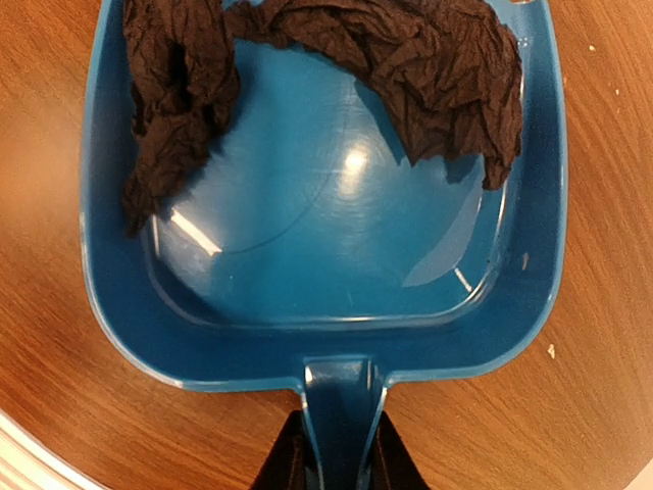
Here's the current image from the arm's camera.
[request] is pixel x=595, y=72 further away than 50 mm from cam
[reply] Yes
[request] Find the distance between pixel x=128, y=278 and the camera. Use mm.
[reply] ~74 mm
[request] Compared to pixel x=194, y=25, how much farther from the lens is pixel x=79, y=378? Use mm.
[reply] ~27 mm
[request] From where this photo was taken, how far away is pixel x=141, y=208? Use mm.
[reply] ~74 mm
[request] how much deeper in the frame is pixel x=192, y=437 than pixel x=261, y=84
Use mm.
[reply] ~25 mm
